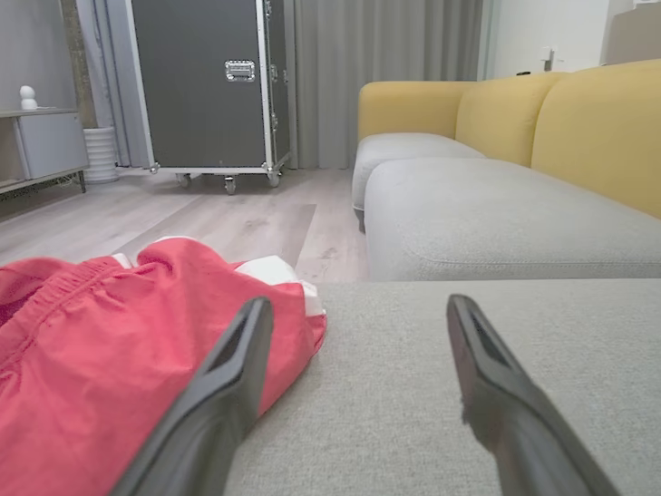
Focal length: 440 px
What's farther from the viewpoint: the black wheeled case near (x=202, y=56) or the point at (x=101, y=246)?
black wheeled case near (x=202, y=56)
Which lies at the greater depth: the point at (x=218, y=227) or the point at (x=230, y=72)?
point at (x=230, y=72)
how far between the black wheeled case near (x=202, y=56) and the point at (x=29, y=277)
Use meters.
2.54
How far back from the lens is the point at (x=42, y=100), in meters?
2.96
Which is the closer of the two, the point at (x=29, y=277) or the point at (x=315, y=43)?
point at (x=29, y=277)
What's the camera's distance to the point at (x=150, y=75), in meters?
2.55
Tell me the distance between the point at (x=230, y=72) and the point at (x=101, y=246). Use meters.
1.25
